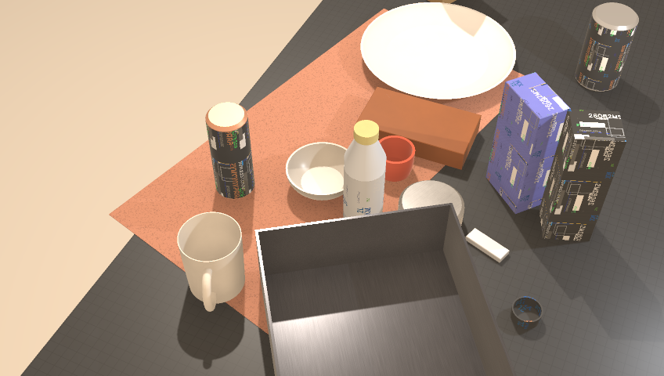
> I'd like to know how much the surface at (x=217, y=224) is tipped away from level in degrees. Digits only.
89
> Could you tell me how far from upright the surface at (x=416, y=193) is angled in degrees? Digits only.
90
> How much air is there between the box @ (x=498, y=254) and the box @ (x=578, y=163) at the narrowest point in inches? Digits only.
2.1
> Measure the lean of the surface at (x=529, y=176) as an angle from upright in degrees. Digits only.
0
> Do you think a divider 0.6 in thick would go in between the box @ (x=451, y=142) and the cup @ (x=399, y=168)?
no
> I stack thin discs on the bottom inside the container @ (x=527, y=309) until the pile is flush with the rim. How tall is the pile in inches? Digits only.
0.6
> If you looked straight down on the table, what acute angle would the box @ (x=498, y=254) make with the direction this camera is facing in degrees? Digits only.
47
